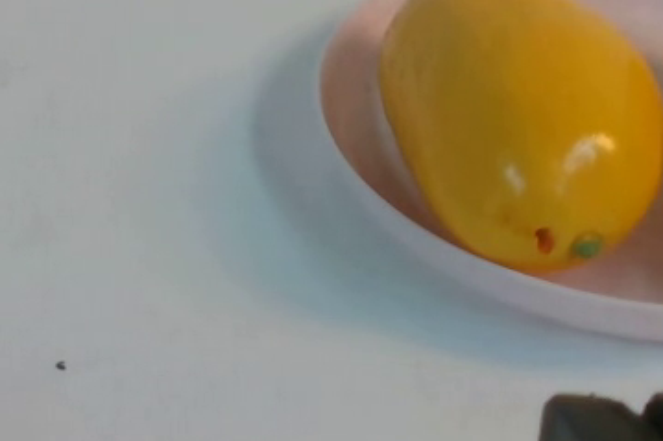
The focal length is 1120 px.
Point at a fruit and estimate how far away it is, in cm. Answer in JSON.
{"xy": [521, 130], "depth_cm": 27.5}
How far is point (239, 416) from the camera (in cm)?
27.0
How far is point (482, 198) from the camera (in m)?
0.283
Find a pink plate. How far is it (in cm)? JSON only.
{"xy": [647, 312], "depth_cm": 27.2}
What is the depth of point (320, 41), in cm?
39.3
